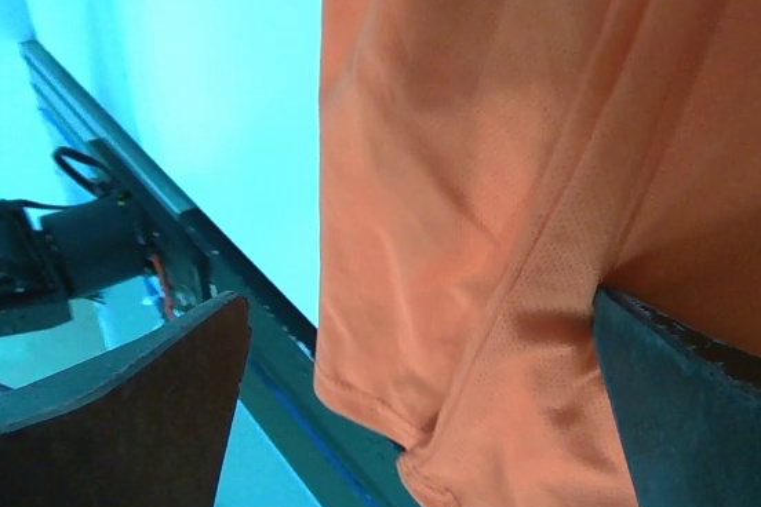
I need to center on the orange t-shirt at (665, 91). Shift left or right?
right
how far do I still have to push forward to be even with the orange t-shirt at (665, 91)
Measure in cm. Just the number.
1.4
